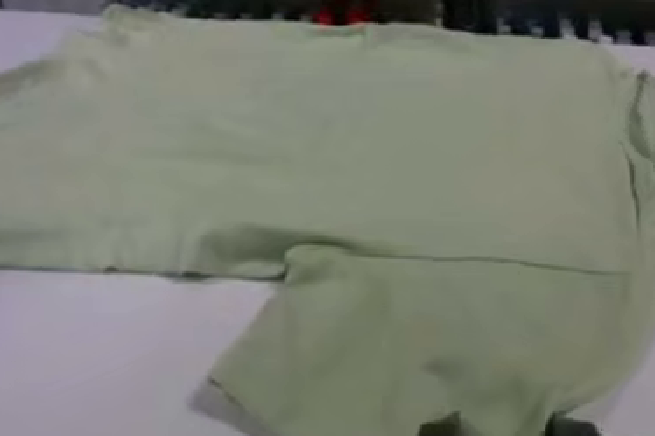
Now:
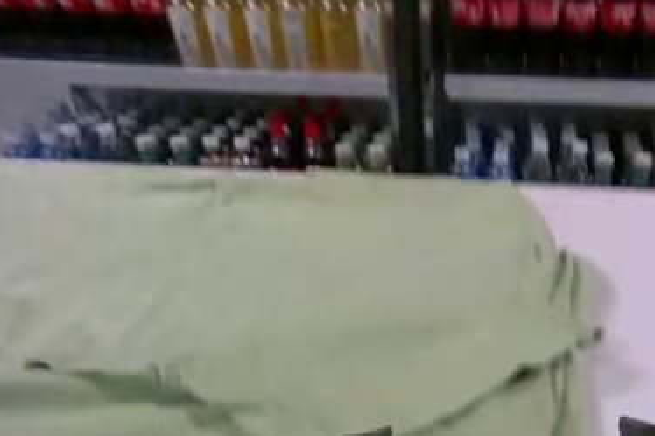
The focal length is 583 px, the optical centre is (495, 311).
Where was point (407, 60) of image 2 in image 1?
out of view
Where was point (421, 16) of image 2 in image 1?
out of view
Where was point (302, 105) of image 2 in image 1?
out of view
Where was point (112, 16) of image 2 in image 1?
out of view
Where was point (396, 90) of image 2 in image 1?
out of view
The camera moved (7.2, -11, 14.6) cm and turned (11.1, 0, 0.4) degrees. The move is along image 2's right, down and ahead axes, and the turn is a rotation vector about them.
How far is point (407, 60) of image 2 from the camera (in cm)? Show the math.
Match in image 1: out of view, so can't triangulate
Estimated depth ≈ 103.2 cm
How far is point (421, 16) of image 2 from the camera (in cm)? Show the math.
Match in image 1: out of view, so can't triangulate
Estimated depth ≈ 100.2 cm
